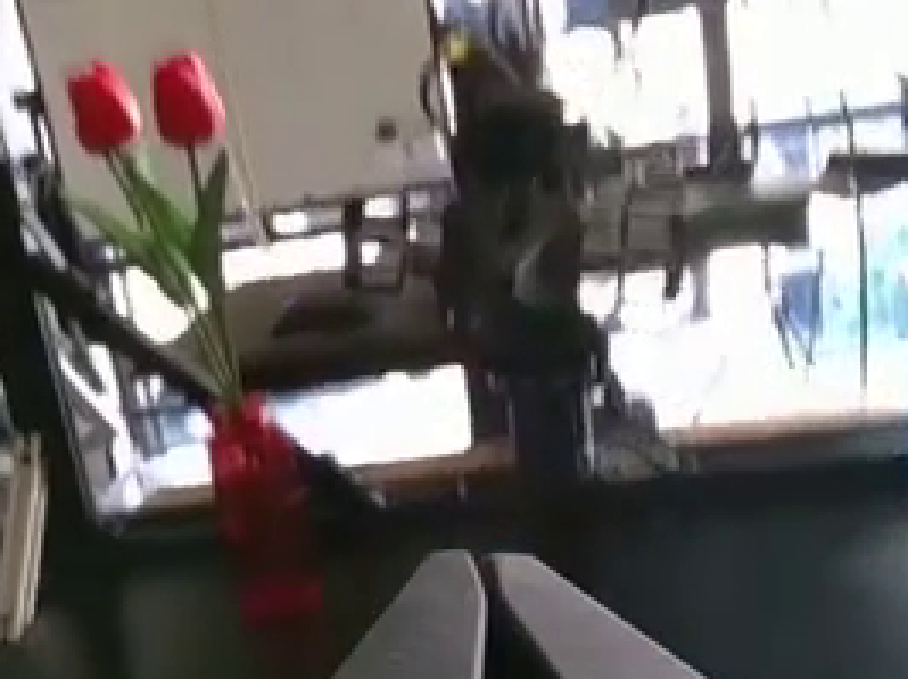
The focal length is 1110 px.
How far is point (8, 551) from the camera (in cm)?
75.0
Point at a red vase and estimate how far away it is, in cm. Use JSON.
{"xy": [257, 475], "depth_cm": 67.6}
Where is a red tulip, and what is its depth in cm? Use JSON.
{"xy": [189, 104], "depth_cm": 56.2}
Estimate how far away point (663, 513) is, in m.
0.744
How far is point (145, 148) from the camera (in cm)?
61.1
